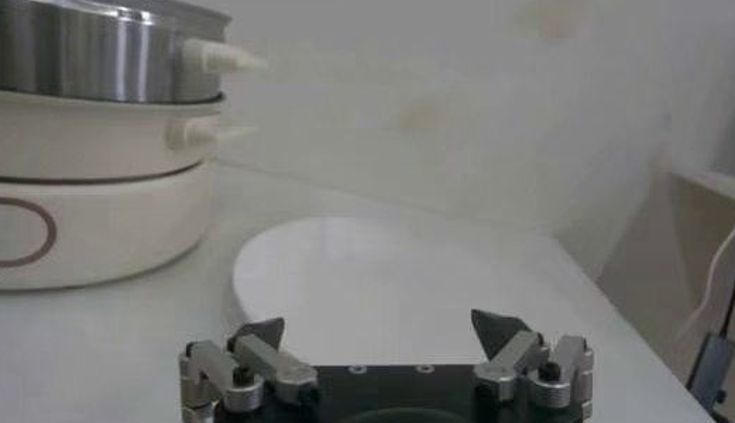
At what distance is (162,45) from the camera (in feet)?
1.10

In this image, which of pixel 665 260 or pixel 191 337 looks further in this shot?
pixel 665 260

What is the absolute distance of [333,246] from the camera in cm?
50.9

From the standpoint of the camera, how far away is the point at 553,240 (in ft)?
2.44

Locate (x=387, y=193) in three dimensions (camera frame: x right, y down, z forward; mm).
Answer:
(31, -28, 759)

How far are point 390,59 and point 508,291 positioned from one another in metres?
0.40

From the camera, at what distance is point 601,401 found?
1.185 feet

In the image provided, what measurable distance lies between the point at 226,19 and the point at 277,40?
1.063ft

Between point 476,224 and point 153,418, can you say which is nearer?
point 153,418

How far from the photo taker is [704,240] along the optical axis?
0.74m

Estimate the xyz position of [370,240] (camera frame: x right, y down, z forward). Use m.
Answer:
(0.003, 0.034, 0.538)

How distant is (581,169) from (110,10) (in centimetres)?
66.2

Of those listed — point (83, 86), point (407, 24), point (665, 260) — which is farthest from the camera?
point (665, 260)

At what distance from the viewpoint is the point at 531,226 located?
2.488 ft

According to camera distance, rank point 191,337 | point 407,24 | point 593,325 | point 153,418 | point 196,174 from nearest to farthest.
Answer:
1. point 153,418
2. point 191,337
3. point 196,174
4. point 593,325
5. point 407,24

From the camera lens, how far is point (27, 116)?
0.29 metres

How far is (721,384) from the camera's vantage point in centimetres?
49.7

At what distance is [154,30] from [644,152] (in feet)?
2.27

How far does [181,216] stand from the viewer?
0.41 metres

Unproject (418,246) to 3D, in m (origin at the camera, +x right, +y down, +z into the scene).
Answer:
(0.059, 0.041, 0.548)

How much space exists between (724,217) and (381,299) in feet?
2.05

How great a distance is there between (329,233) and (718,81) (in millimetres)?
609

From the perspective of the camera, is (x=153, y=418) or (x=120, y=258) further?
(x=120, y=258)
